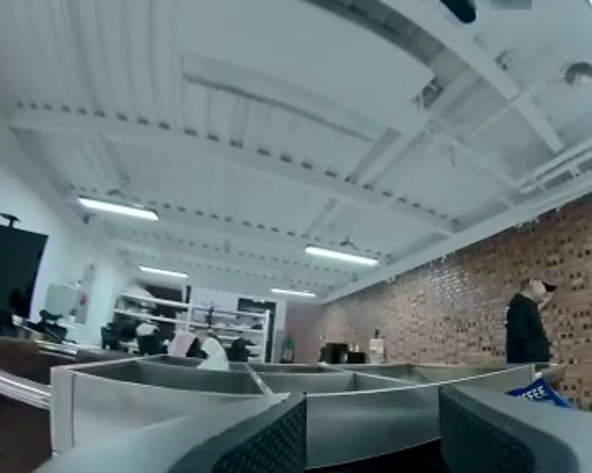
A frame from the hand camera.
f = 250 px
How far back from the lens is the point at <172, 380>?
0.398 metres
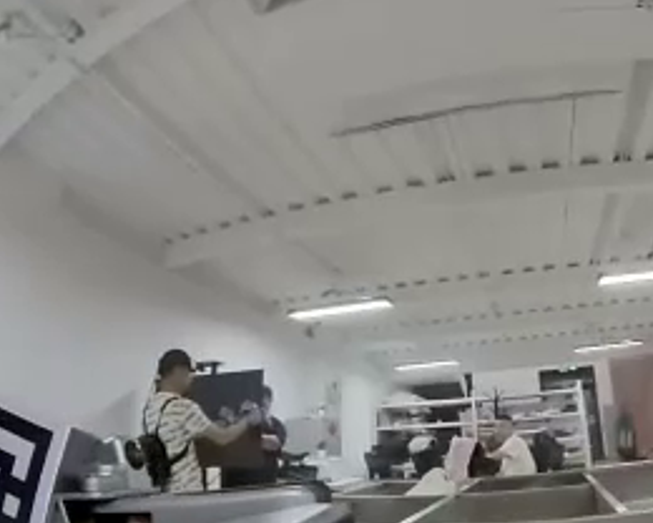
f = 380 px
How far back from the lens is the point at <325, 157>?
2.711 metres
